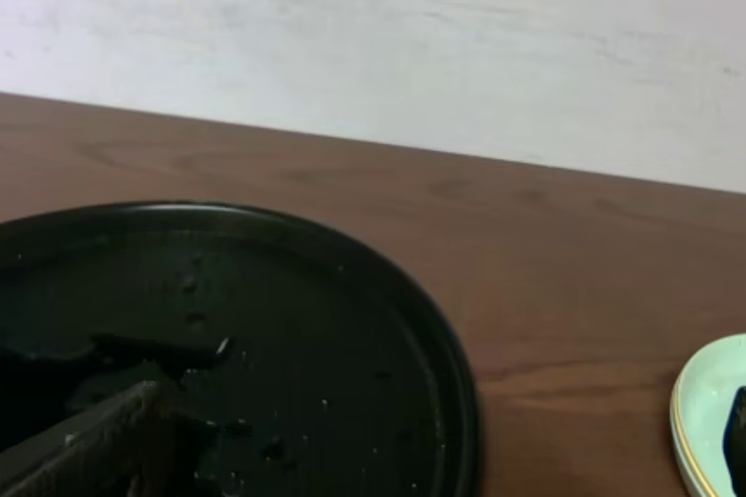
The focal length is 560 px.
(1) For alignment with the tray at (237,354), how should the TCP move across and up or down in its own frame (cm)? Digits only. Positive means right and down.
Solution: -11.7, 12.5
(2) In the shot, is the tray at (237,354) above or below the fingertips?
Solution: above
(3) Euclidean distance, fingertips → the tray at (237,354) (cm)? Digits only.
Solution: 25.4
